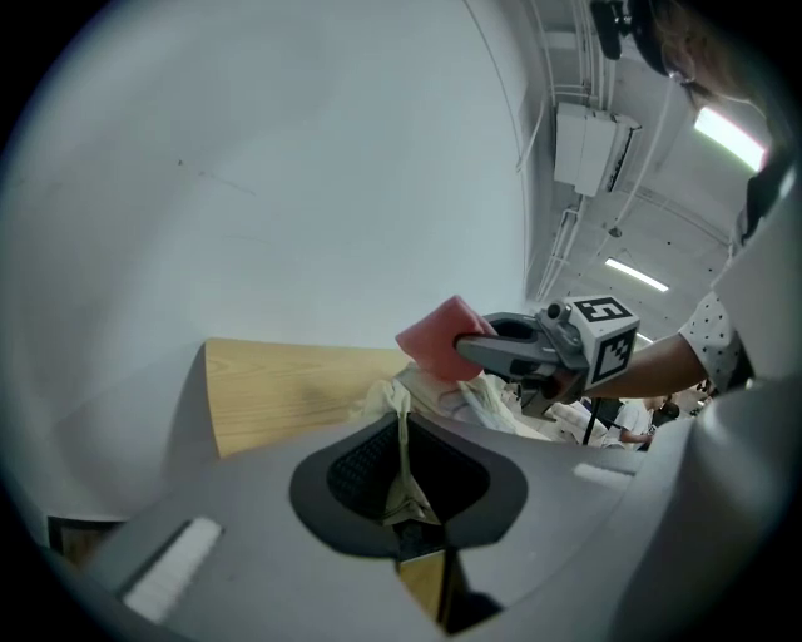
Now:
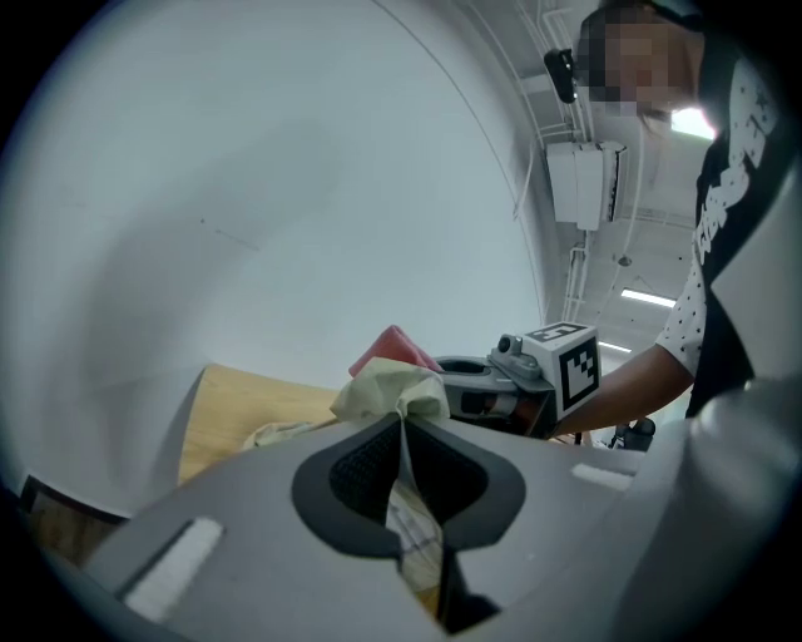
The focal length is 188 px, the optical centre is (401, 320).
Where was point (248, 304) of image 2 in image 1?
[248, 262]
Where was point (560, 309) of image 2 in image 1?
[543, 266]
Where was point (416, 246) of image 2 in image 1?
[427, 193]
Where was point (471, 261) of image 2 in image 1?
[474, 212]
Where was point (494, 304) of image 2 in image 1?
[488, 256]
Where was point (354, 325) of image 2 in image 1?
[363, 278]
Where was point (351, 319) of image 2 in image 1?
[361, 272]
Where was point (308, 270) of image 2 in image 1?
[316, 217]
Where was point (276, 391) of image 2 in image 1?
[292, 358]
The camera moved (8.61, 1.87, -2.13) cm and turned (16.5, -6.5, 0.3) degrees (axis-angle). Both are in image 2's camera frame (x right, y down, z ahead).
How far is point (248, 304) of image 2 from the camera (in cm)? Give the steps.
In image 1: (248, 262)
Lens distortion: too large to triangulate
Depth: about 32.0 cm
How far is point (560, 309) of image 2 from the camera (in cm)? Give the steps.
In image 1: (543, 266)
Lens distortion: too large to triangulate
Depth: about 313.5 cm
